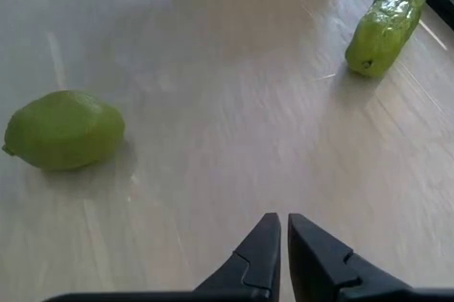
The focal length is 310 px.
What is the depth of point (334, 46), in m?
0.284
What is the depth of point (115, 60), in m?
0.243
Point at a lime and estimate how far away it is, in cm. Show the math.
Pixel: (64, 130)
Endpoints: (47, 168), (84, 92)
Span in pixels = sqrt((84 - 47)^2 + (168 - 92)^2) = 85 px
Physical span ≈ 4.9 cm
Depth = focal length * physical span / span in pixels = 310 * 4.9 / 85 = 17.9 cm
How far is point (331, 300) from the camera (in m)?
0.061
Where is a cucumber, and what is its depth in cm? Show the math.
Pixel: (389, 22)
Endpoints: (362, 19), (404, 44)
Span in pixels = sqrt((404 - 362)^2 + (44 - 19)^2) = 49 px
Physical span ≈ 3.9 cm
Depth = focal length * physical span / span in pixels = 310 * 3.9 / 49 = 24.7 cm
